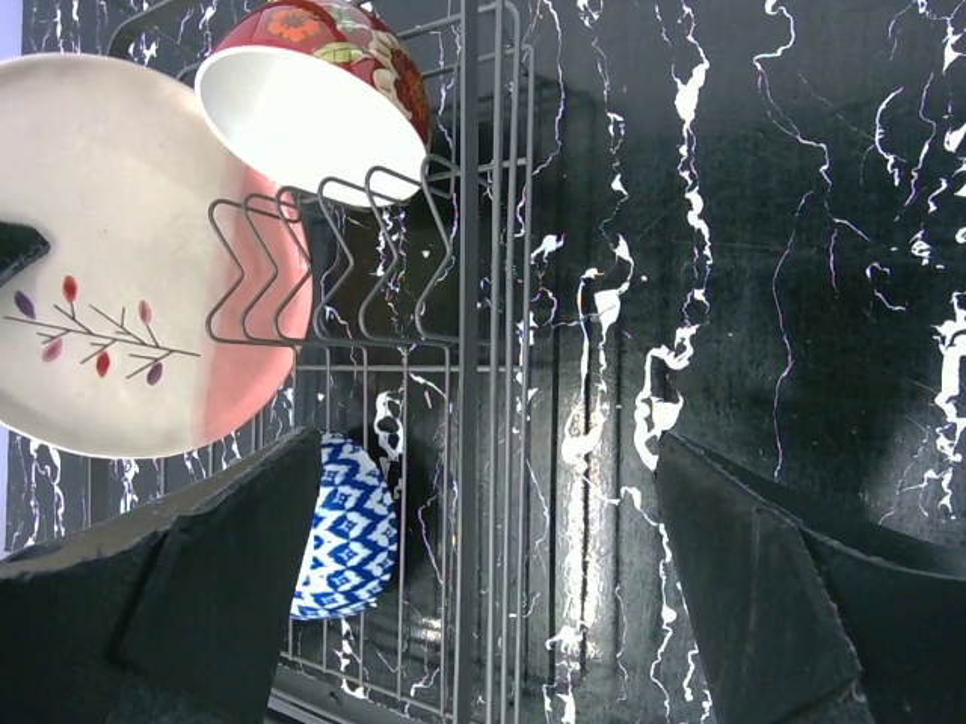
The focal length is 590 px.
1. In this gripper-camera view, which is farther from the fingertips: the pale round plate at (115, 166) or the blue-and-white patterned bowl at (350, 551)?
The pale round plate
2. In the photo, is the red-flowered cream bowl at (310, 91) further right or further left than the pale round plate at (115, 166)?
Right
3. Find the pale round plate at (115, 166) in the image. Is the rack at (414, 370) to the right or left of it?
Right
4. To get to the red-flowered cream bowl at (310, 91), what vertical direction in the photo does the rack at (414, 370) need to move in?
Up
